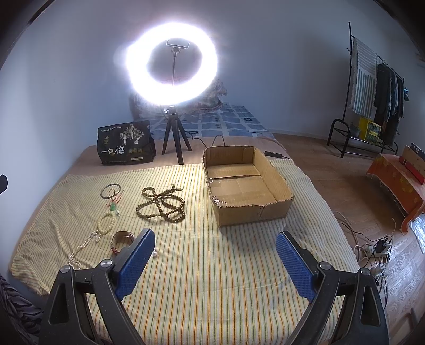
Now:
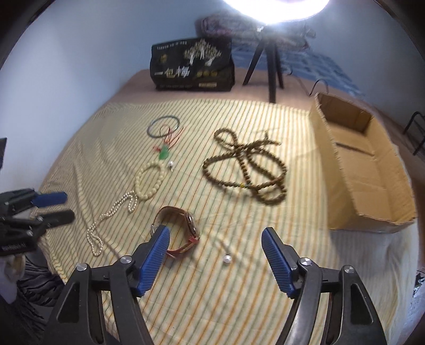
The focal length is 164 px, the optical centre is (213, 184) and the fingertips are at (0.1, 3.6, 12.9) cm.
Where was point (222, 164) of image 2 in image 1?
[147, 207]
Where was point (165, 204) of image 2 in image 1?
[117, 234]
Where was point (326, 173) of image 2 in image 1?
[211, 199]
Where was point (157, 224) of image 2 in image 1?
[114, 244]
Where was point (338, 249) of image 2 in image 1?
[228, 237]
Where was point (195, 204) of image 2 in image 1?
[133, 230]
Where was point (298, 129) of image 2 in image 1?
[194, 177]
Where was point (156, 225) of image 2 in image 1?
[114, 244]
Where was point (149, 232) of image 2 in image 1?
[110, 250]
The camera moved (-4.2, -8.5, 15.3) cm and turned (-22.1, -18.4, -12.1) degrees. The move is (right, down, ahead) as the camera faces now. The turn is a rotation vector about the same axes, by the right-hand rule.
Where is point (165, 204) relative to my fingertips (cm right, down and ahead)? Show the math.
Same point in image 1: (117, 234)
Lens distortion: too large to triangulate
Depth ≈ 21.4 cm
Right of the camera ≈ -6.6 cm
Down from the camera ≈ 2.8 cm
From the fingertips = (right, down, depth) − fingertips = (-6.6, 2.8, 21.4) − (0.1, 3.6, 12.9) = (-6.7, -0.8, 8.5) cm
Would closing now pinch that exact spot? no
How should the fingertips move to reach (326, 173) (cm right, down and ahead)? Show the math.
Same point in image 1: (211, 199)
Lens distortion: too large to triangulate
Depth ≈ 19.7 cm
Right of the camera ≈ 16.4 cm
Down from the camera ≈ -1.5 cm
From the fingertips = (right, down, depth) − fingertips = (16.4, -1.5, 19.7) − (0.1, 3.6, 12.9) = (16.3, -5.1, 6.8) cm
Would closing now pinch that exact spot? no
